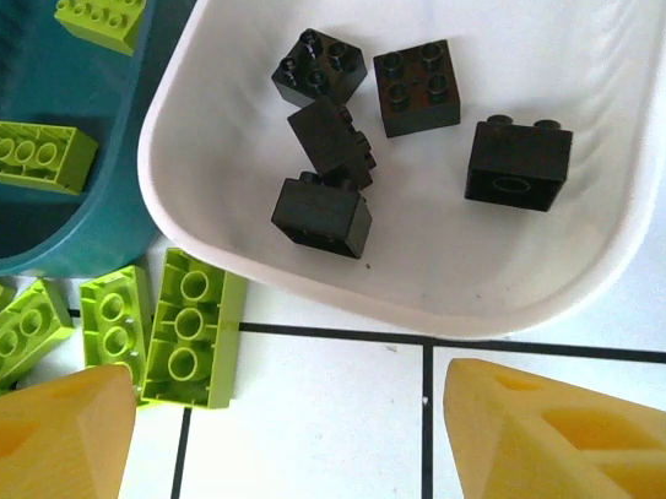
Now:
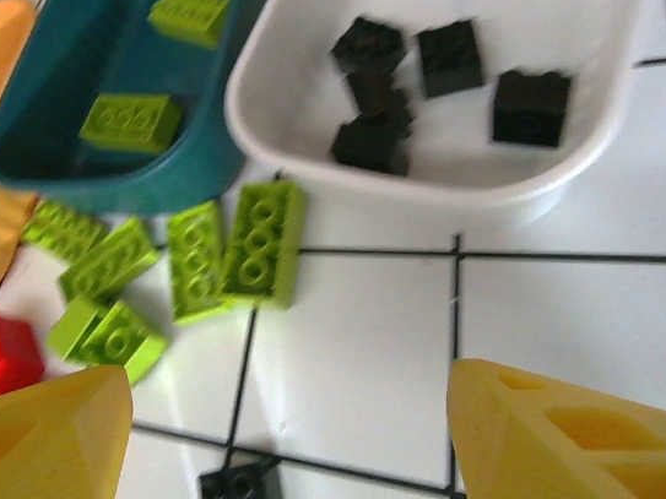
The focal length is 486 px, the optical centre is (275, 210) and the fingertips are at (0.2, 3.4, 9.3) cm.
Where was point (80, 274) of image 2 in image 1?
out of view
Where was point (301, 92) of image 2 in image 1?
[238, 122]
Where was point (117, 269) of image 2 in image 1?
[23, 344]
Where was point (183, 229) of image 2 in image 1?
[100, 299]
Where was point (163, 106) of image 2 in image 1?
[72, 137]
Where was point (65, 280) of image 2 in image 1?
out of view
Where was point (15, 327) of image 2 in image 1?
out of view
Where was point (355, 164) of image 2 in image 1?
[300, 238]
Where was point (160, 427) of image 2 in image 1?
out of view
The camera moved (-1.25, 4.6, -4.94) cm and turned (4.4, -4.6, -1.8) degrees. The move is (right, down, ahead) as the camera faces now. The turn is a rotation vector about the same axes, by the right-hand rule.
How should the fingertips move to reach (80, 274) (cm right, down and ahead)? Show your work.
Match in image 1: out of view, so can't triangulate
Depth by eye ~ 30.1 cm
Right of the camera = (x - centre x) * depth / focal length = (80 - 275) * 30.1 / 486 = -12.1 cm
Down from the camera = (y - centre y) * depth / focal length = (274 - 210) * 30.1 / 486 = 4.0 cm
Offset = (right, down, depth) - fingertips = (-12.1, 4.0, 30.1) - (0.2, 3.4, 9.3) = (-12.3, 0.6, 20.8) cm
Is that point where the fingertips would close? no
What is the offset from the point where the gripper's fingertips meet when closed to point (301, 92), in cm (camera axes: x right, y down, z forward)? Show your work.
Match in image 1: (238, 122)
Lens distortion: small
Without the rotation = (238, 122) rotated by (-4.4, 4.6, 1.8) degrees = (279, 160)
Parallax in y = 160 - 92 = 68 px
Pixels from centre = 160 - 210 = -50 px
Depth = (focal length * move down - pixels from centre * move ahead) / parallax = (486 * 4.6 - (-50) * (-4.94)) / 68 = (2235.6 - 247) / 68 = 1988.6 / 68 = 29.2 cm
Right of the camera = (x - centre x) * depth / focal length = (301 - 275) * 29.2 / 486 = 1.6 cm
Down from the camera = (y - centre y) * depth / focal length = (92 - 210) * 29.2 / 486 = -7.1 cm
Offset = (right, down, depth) - fingertips = (1.6, -7.1, 29.2) - (0.2, 3.4, 9.3) = (1.4, -10.5, 19.9) cm
Is that point where the fingertips would close? no
